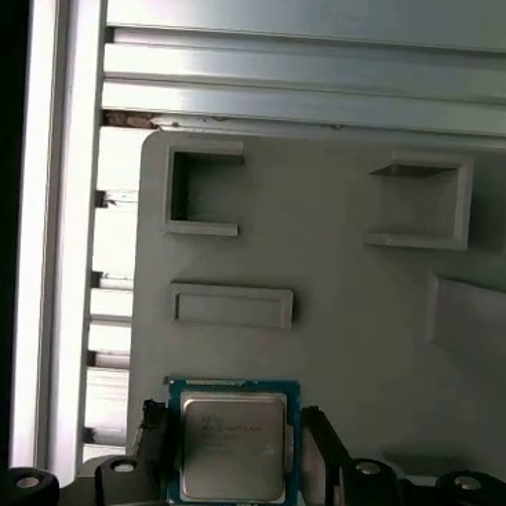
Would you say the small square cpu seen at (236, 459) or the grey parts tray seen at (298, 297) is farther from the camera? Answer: The grey parts tray is more distant.
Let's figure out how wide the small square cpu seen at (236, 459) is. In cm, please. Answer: Roughly 3.2 cm.
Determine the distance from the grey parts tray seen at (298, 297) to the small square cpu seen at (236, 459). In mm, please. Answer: Straight line: 119 mm.
